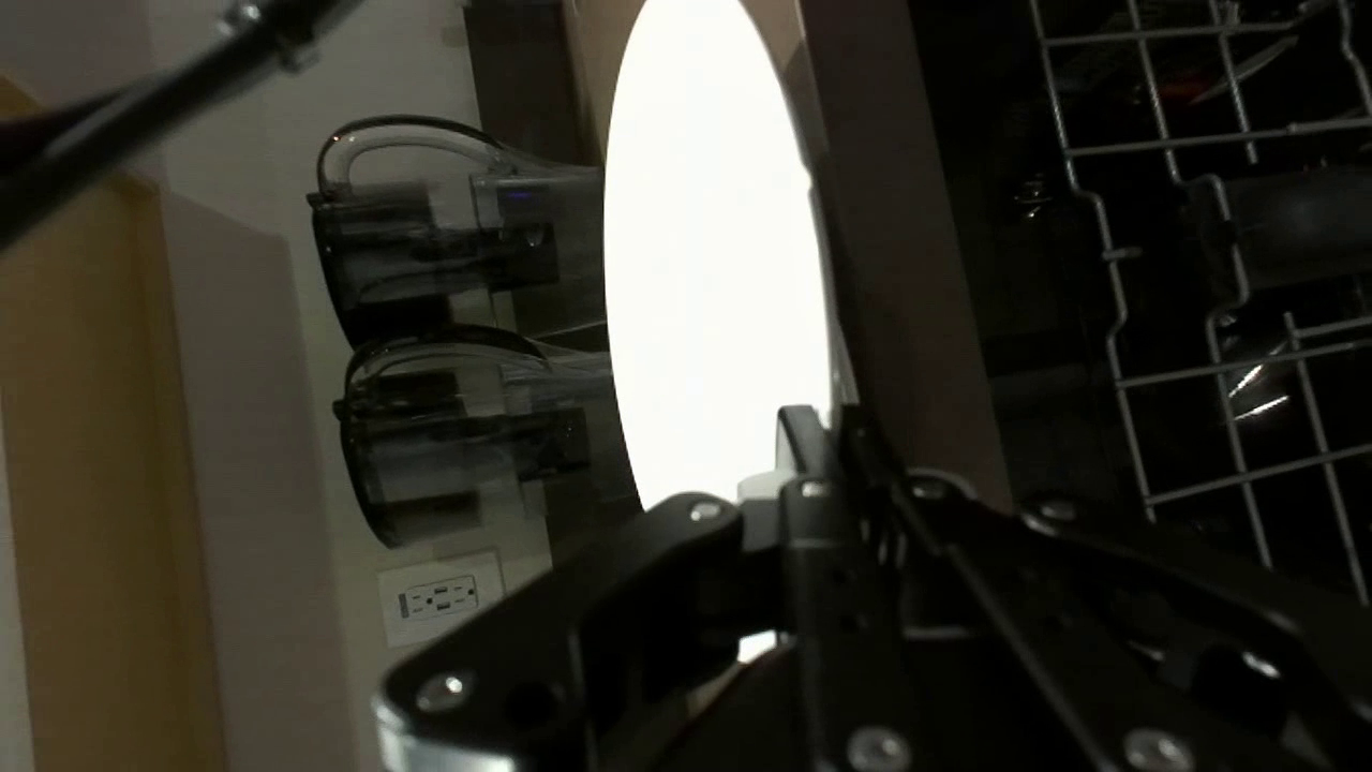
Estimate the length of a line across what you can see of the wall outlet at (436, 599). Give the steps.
Real size ~ 12.3 cm
Opposite edges: (382, 611), (502, 586)
Apparent size = sqrt((502 - 382)**2 + (611 - 586)**2) = 123 px
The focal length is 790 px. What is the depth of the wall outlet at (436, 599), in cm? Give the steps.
Depth = focal length * real size / apparent size = 790 * 12.3 / 123 = 79.0 cm
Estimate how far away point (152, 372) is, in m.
0.781
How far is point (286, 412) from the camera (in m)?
0.821
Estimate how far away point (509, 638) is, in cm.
9.3
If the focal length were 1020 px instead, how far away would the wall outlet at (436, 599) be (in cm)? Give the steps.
Depth = focal length * real size / apparent size = 1020 * 12.3 / 123 = 102.0 cm
